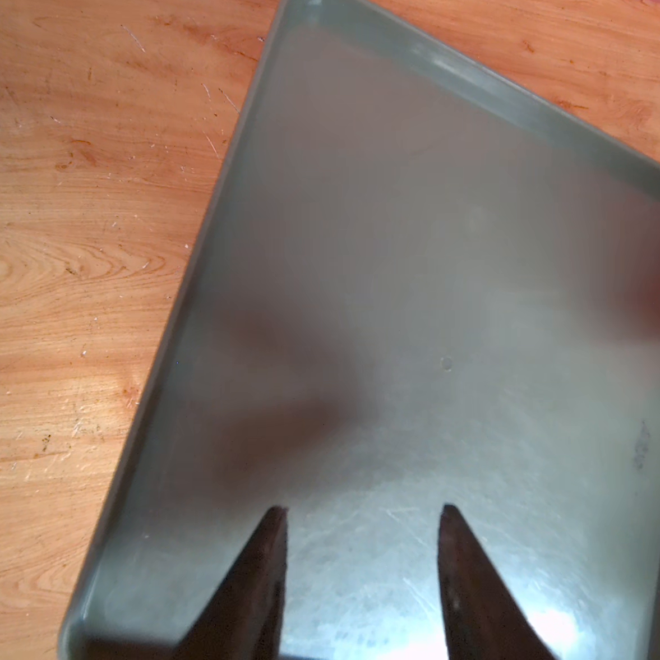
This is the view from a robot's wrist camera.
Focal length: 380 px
**Question:** Compute the displacement from the fingertips to the metal tray at 439,331 in the end-effector frame. I need it in centimetres. No need to be exact.
**Answer:** Right 3 cm, up 2 cm and forward 5 cm.

